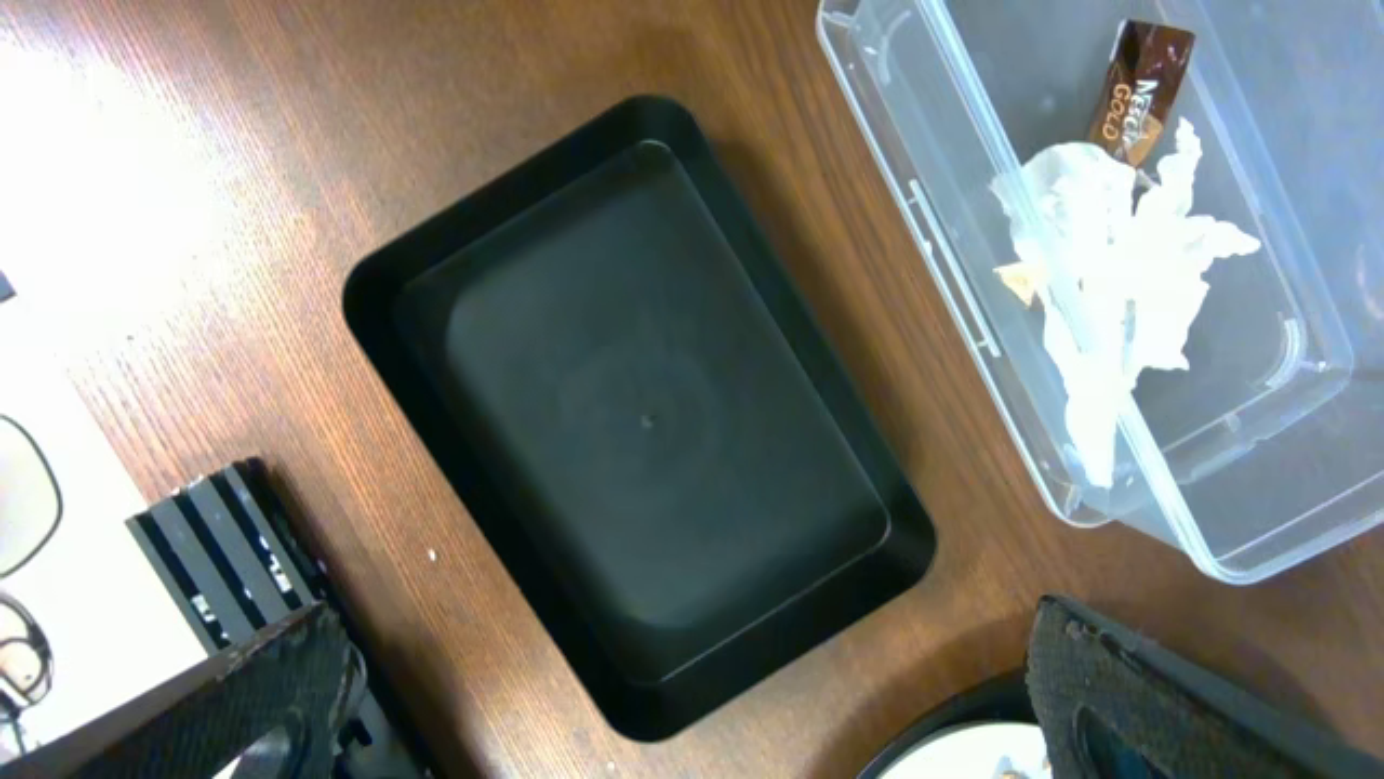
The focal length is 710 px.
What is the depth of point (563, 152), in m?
0.34
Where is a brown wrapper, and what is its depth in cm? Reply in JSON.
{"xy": [1151, 55], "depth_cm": 35.4}
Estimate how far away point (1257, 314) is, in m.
0.39
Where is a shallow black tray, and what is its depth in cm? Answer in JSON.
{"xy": [584, 327], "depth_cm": 36.2}
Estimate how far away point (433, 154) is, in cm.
35.2
